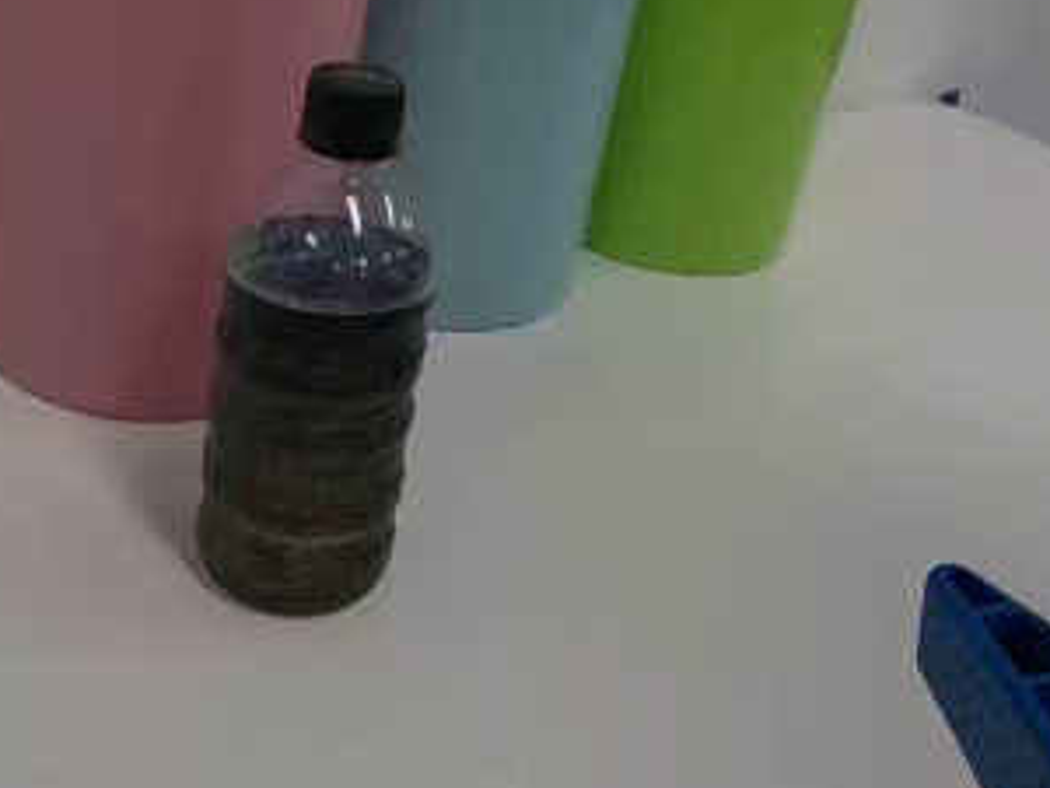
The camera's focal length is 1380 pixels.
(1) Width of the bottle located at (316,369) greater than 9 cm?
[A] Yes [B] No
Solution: [B]
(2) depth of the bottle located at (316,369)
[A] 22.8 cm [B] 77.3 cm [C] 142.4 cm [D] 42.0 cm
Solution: [D]
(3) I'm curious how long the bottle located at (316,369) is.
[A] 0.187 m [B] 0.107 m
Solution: [A]
